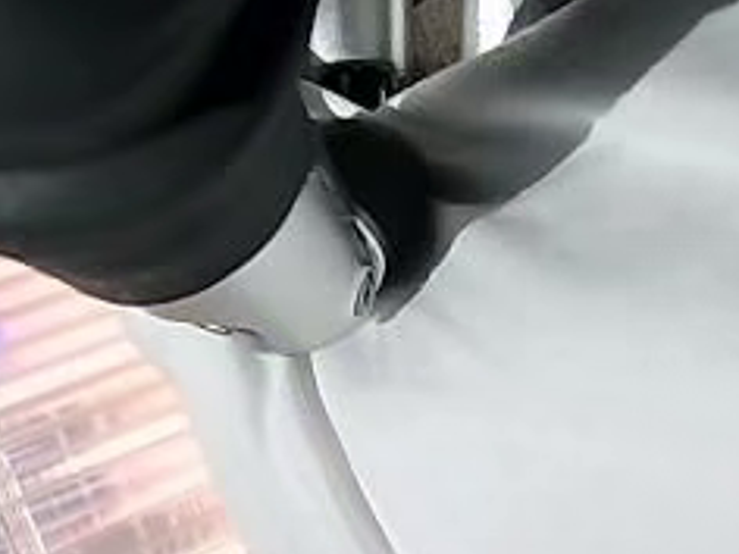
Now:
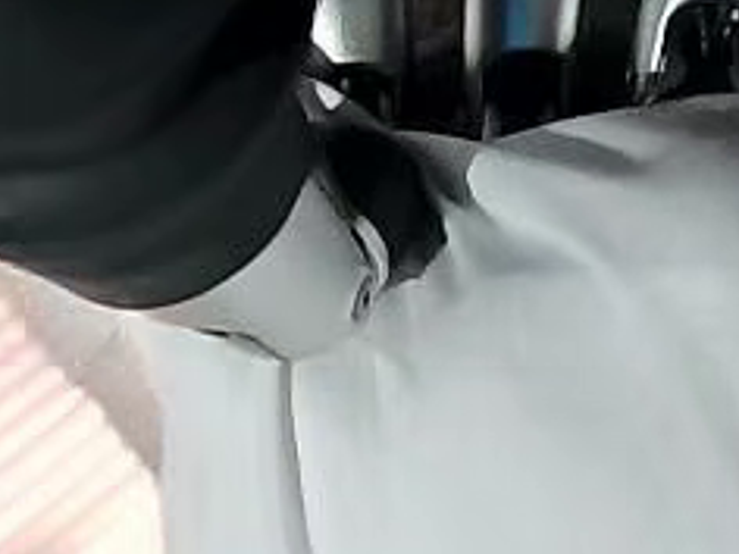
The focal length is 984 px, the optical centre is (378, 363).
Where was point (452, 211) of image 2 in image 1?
moved
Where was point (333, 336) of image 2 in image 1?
moved
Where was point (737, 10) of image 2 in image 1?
moved
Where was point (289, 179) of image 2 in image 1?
on the gripper
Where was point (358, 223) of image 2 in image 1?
on the gripper
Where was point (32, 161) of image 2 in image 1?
on the gripper
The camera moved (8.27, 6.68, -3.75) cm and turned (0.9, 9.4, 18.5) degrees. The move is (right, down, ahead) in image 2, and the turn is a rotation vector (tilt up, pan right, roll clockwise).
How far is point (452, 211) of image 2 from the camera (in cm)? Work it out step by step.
Same point in image 1: it moved, so can't triangulate
Depth ~ 11.6 cm
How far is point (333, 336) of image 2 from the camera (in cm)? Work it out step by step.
Same point in image 1: it moved, so can't triangulate
Depth ~ 11.5 cm
